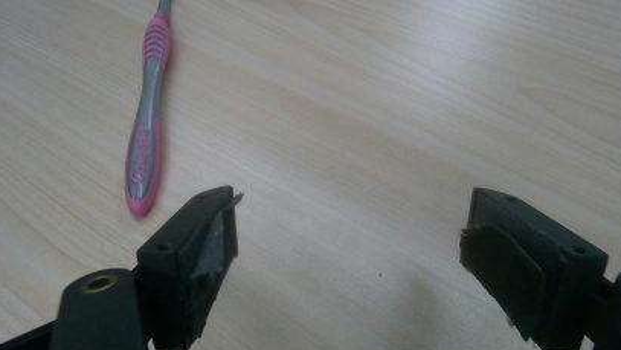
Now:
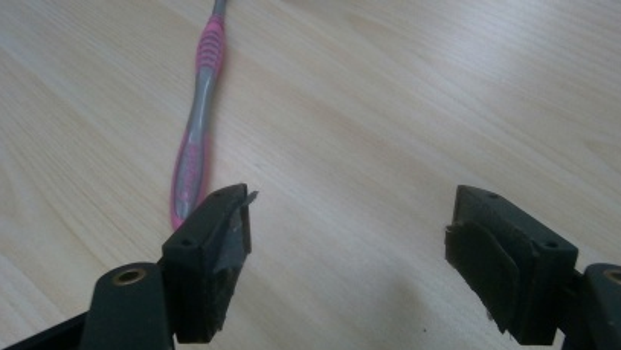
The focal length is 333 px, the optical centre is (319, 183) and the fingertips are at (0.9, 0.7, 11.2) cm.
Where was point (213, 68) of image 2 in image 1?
[160, 59]
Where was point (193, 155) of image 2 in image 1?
[143, 139]
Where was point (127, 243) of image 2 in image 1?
[86, 230]
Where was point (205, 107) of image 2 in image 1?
[154, 96]
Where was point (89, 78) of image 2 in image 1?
[39, 83]
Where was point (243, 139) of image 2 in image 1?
[196, 123]
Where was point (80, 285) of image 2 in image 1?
[41, 274]
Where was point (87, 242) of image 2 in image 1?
[46, 233]
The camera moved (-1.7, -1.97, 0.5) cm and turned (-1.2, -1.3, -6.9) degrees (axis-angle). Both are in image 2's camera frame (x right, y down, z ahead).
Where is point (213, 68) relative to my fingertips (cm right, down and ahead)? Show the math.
In image 1: (160, 59)
Lens distortion: small
With the camera's turn undone = (160, 59) rotated by (1.2, 1.3, 6.9) degrees = (184, 35)
Parallax in y = 35 - 68 = -33 px
Pixels from centre = 35 - 183 = -148 px
Depth = (focal length · move down - pixels from centre · move ahead) / parallax = (333 · (-1.97) - (-148) · 0.5) / (-33) = (-656.01 - (-74)) / (-33) = -582.01 / (-33) = 17.6 cm
Right of the camera = (x - centre x) · depth / focal length = (213 - 319) · 17.6 / 333 = -5.6 cm
Down from the camera = (y - centre y) · depth / focal length = (68 - 183) · 17.6 / 333 = -6.1 cm
From the fingertips = (right, down, depth) - fingertips = (-5.6, -6.1, 17.6) - (0.9, 0.7, 11.2) = (-6.5, -6.8, 6.4) cm
Would the fingertips close on that exact spot? no
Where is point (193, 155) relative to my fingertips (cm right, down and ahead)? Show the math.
In image 1: (143, 139)
Lens distortion: small
With the camera's turn undone = (143, 139) rotated by (1.2, 1.3, 6.9) degrees = (159, 112)
Parallax in y = 112 - 155 = -43 px
Pixels from centre = 112 - 183 = -71 px
Depth = (focal length · move down - pixels from centre · move ahead) / parallax = (333 · (-1.97) - (-71) · 0.5) / (-43) = (-656.01 - (-35.5)) / (-43) = -620.51 / (-43) = 14.4 cm
Right of the camera = (x - centre x) · depth / focal length = (193 - 319) · 14.4 / 333 = -5.4 cm
Down from the camera = (y - centre y) · depth / focal length = (155 - 183) · 14.4 / 333 = -1.2 cm
From the fingertips = (right, down, depth) - fingertips = (-5.4, -1.2, 14.4) - (0.9, 0.7, 11.2) = (-6.3, -1.9, 3.2) cm
Would the fingertips close on that exact spot? no
